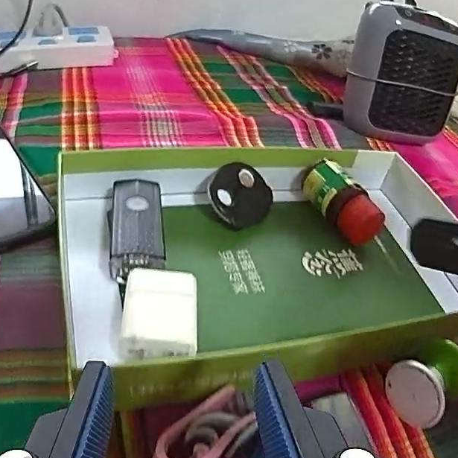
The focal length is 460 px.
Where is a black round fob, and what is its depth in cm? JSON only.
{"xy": [240, 193], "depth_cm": 27.0}
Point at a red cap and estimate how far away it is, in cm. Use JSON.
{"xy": [362, 221], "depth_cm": 25.6}
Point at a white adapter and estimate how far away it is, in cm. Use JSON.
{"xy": [159, 313], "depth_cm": 19.3}
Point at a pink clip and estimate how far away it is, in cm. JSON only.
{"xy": [193, 436], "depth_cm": 16.7}
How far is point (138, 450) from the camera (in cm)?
17.0
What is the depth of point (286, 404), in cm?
9.7
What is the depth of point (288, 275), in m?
0.25
